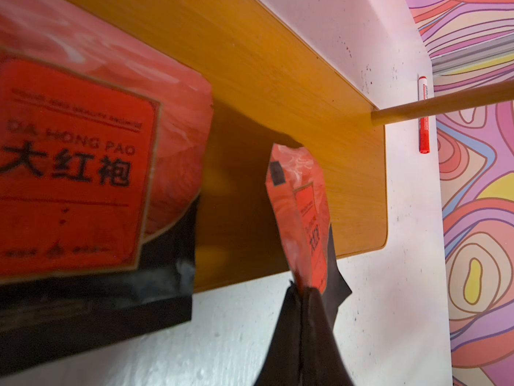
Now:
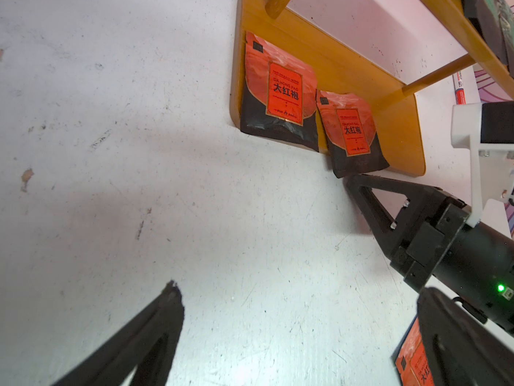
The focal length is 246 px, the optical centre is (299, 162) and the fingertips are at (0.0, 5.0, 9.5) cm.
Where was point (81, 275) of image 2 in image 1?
out of view
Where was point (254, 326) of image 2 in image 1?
out of view
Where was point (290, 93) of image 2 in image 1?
[95, 170]
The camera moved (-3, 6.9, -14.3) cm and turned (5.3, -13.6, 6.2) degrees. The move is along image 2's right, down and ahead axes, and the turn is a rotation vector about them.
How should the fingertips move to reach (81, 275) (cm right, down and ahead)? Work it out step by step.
In image 1: out of view, so can't triangulate
Estimated depth ≈ 12.6 cm
Right of the camera ≈ -11.2 cm
Down from the camera ≈ 5.4 cm
From the fingertips = (right, down, depth) − fingertips = (-11.2, 5.4, 12.6) − (0.0, 5.0, 9.5) = (-11.2, 0.4, 3.1) cm
Would closing now pinch that exact spot? no
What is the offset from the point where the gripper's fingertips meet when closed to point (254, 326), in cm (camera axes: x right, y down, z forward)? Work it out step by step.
In image 1: out of view, so can't triangulate
Estimated depth ≈ 17.2 cm
Right of the camera ≈ -3.2 cm
Down from the camera ≈ 10.7 cm
From the fingertips = (right, down, depth) − fingertips = (-3.2, 10.7, 17.2) − (0.0, 5.0, 9.5) = (-3.2, 5.7, 7.7) cm
Would closing now pinch that exact spot? no
